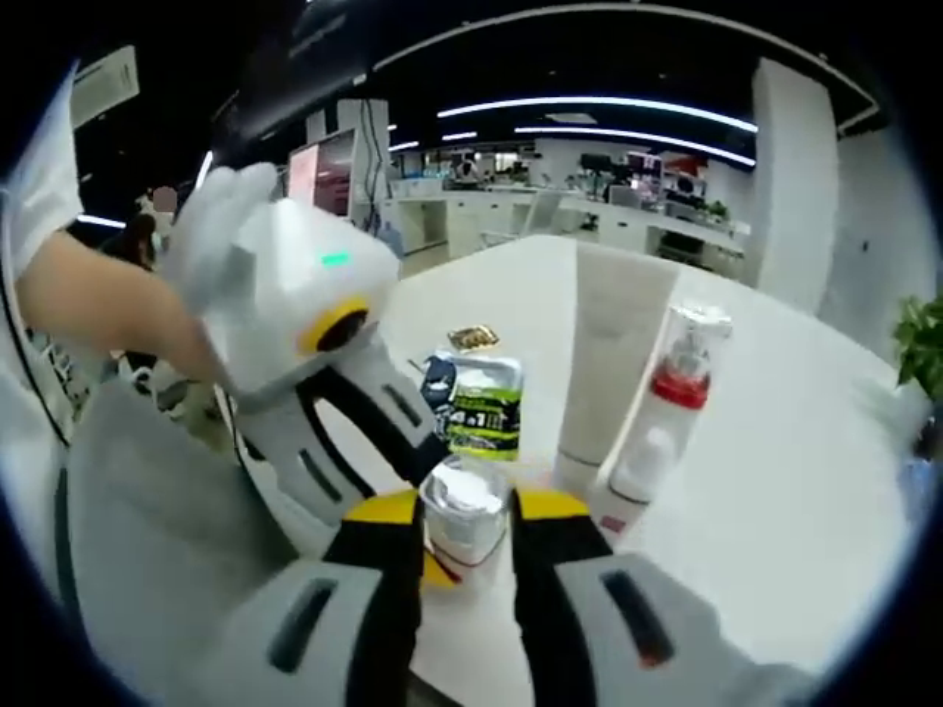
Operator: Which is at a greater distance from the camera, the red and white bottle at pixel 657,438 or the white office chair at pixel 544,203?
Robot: white office chair
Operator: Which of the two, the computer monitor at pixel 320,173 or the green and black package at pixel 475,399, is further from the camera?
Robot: computer monitor
